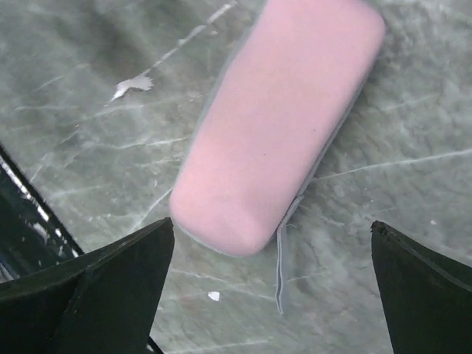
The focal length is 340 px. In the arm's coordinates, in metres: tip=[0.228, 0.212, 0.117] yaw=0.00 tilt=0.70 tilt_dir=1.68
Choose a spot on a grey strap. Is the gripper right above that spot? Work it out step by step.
Grey strap: pixel (282, 251)
Going straight down, the gripper lands at: (283, 199)
Gap right in the picture ≈ -0.006 m
Gap up in the picture ≈ -0.053 m
Picture right, in the arm's axes = (cos(yaw), sin(yaw)) = (cos(0.00), sin(0.00)) = (1.000, 0.000)
Picture up, in the arm's axes = (-sin(yaw), cos(yaw)) = (0.000, 1.000)
Move = gap right · picture right + gap up · picture up = -0.006 · (1.000, 0.000) + (-0.053) · (0.000, 1.000) = (-0.006, -0.053) m
New position = tip + move = (0.228, 0.212) + (-0.006, -0.053) = (0.222, 0.159) m
Length of the move = √((-0.006)² + (-0.053)²) = 0.053 m
Lined up (within 0.02 m)? 0.053 ≥ 0.02, so no
